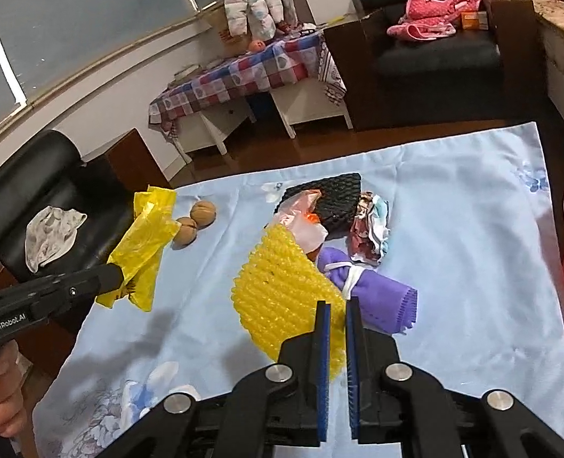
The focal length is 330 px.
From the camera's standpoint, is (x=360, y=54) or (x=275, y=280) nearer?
(x=275, y=280)

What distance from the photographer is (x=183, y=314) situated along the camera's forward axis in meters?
0.323

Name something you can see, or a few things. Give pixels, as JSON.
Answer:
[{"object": "yellow foam net", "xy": [281, 294]}]

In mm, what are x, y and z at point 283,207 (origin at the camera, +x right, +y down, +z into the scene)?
(1, -20, 306)

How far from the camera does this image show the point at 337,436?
176 mm

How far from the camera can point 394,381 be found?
0.235ft

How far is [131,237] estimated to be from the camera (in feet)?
0.684

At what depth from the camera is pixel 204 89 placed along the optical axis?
5.816 feet

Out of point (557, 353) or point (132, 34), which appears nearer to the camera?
point (557, 353)

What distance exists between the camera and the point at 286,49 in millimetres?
1410

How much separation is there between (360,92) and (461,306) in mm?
1380

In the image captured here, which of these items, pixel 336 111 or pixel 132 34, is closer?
pixel 336 111

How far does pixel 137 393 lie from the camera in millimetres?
263

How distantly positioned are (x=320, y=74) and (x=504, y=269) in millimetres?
1406

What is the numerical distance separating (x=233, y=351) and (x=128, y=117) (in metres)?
2.080

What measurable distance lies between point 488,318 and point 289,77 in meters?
1.543

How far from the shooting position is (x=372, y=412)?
0.066m

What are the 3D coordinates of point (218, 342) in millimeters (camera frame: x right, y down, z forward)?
(-59, 100, 277)
